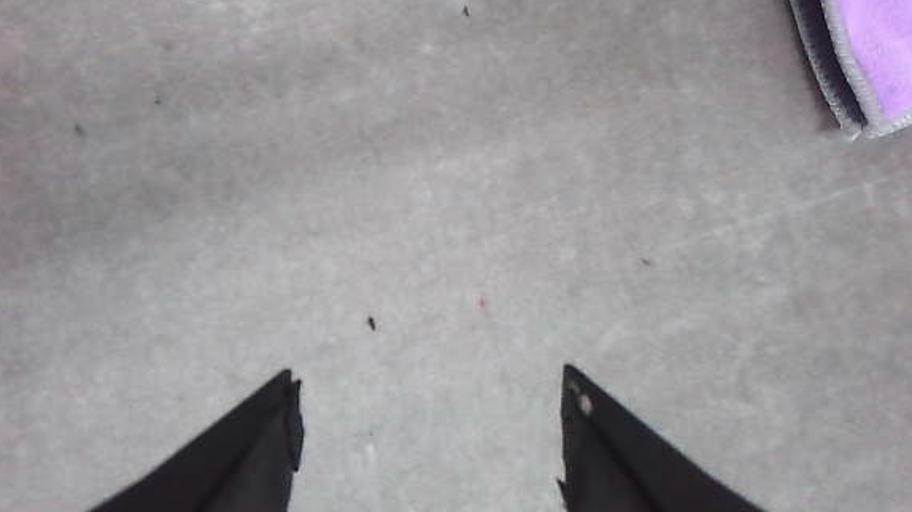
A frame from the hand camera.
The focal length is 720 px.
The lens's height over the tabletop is 27.5 cm.
